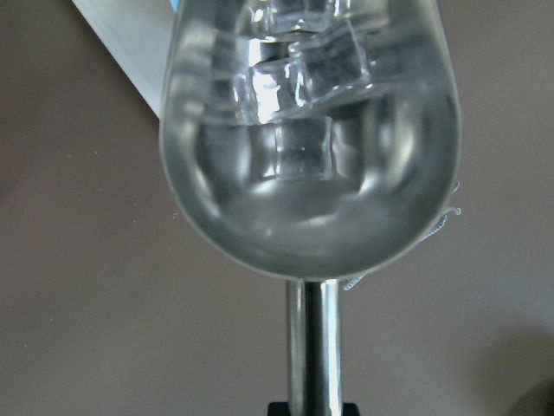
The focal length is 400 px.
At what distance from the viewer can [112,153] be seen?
0.325 m

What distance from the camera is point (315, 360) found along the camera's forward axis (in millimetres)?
112

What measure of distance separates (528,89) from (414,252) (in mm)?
175

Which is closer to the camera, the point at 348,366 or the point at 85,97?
the point at 85,97

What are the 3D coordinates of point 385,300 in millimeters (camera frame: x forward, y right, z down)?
(357, 96, 83)

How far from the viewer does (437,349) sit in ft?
1.203

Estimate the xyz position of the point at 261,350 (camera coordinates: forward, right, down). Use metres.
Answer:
(0.352, -0.014, 0.126)

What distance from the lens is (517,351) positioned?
0.374 m

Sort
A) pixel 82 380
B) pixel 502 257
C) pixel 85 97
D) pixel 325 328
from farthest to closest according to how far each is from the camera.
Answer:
pixel 502 257, pixel 82 380, pixel 85 97, pixel 325 328

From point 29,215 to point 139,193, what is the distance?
0.292 feet

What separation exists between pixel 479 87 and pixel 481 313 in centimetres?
20.3

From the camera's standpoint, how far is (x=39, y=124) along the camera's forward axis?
317mm

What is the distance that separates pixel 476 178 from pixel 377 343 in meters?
0.172

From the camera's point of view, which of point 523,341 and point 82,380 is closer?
point 82,380

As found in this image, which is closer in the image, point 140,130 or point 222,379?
point 140,130

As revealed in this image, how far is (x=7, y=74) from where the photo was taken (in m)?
0.312

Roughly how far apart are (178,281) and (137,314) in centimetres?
4.5

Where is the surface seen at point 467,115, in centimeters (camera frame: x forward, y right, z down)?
(34.8, 16.4, -7.9)

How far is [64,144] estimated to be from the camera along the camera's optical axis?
321 millimetres

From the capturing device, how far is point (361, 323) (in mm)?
358

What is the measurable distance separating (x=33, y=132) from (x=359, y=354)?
0.333m

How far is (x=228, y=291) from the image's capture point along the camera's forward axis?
0.345 meters

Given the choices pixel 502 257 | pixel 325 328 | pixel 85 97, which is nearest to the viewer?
pixel 325 328
